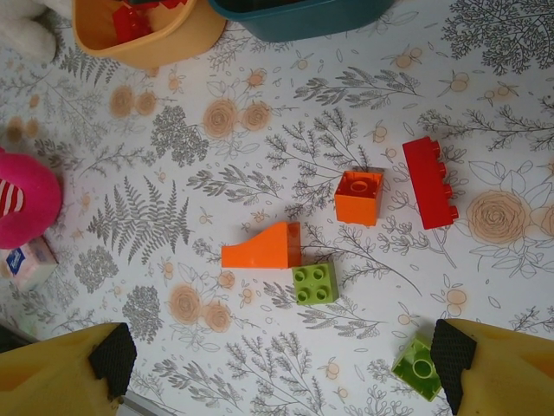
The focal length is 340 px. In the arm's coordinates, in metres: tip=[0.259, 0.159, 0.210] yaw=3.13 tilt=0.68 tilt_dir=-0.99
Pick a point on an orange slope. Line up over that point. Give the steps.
Orange slope: at (260, 249)
Spot straight below the gripper: (381, 274)
Error right in the image ≈ -0.092 m
Error up in the image ≈ 0.022 m
Image right, in the arm's axes = (cos(yaw), sin(yaw)) = (cos(3.13), sin(3.13)) = (-1.000, 0.012)
Image up, in the arm's axes = (-sin(yaw), cos(yaw)) = (-0.012, -1.000)
Move = error right · image right + error up · image up = -0.092 · (-1.000, 0.012) + 0.022 · (-0.012, -1.000) = (0.092, -0.023) m
Target = tip + move = (0.259, 0.159) + (0.092, -0.023) = (0.351, 0.136) m
Distance to move = √(0.092² + (-0.023)²) = 0.095 m
Lined up before moving (within 0.02 m)? 0.095 ≥ 0.02, so no
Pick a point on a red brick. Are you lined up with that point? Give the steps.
Red brick: at (429, 182)
Spot straight below the gripper: (381, 274)
Error right in the image ≈ 0.040 m
Error up in the image ≈ 0.066 m
Image right, in the arm's axes = (cos(yaw), sin(yaw)) = (cos(3.13), sin(3.13)) = (-1.000, 0.012)
Image up, in the arm's axes = (-sin(yaw), cos(yaw)) = (-0.012, -1.000)
Move = error right · image right + error up · image up = 0.040 · (-1.000, 0.012) + 0.066 · (-0.012, -1.000) = (-0.041, -0.066) m
Target = tip + move = (0.259, 0.159) + (-0.041, -0.066) = (0.218, 0.093) m
Distance to move = √((-0.041)² + (-0.066)²) = 0.078 m
Lined up (within 0.02 m)? 0.078 ≥ 0.02, so no
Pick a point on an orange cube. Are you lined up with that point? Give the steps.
Orange cube: at (358, 197)
Spot straight below the gripper: (381, 274)
Error right in the image ≈ -0.009 m
Error up in the image ≈ 0.060 m
Image right, in the arm's axes = (cos(yaw), sin(yaw)) = (cos(3.13), sin(3.13)) = (-1.000, 0.012)
Image up, in the arm's axes = (-sin(yaw), cos(yaw)) = (-0.012, -1.000)
Move = error right · image right + error up · image up = -0.009 · (-1.000, 0.012) + 0.060 · (-0.012, -1.000) = (0.008, -0.060) m
Target = tip + move = (0.259, 0.159) + (0.008, -0.060) = (0.267, 0.099) m
Distance to move = √(0.008² + (-0.060)²) = 0.061 m
Lined up (within 0.02 m)? 0.061 ≥ 0.02, so no
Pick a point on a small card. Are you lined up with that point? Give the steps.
Small card: at (35, 264)
Spot straight below the gripper: (381, 274)
Error right in the image ≈ -0.407 m
Error up in the image ≈ 0.005 m
Image right, in the arm's axes = (cos(yaw), sin(yaw)) = (cos(3.13), sin(3.13)) = (-1.000, 0.012)
Image up, in the arm's axes = (-sin(yaw), cos(yaw)) = (-0.012, -1.000)
Move = error right · image right + error up · image up = -0.407 · (-1.000, 0.012) + 0.005 · (-0.012, -1.000) = (0.407, -0.010) m
Target = tip + move = (0.259, 0.159) + (0.407, -0.010) = (0.666, 0.149) m
Distance to move = √(0.407² + (-0.010)²) = 0.407 m
Lined up (within 0.02 m)? 0.407 ≥ 0.02, so no
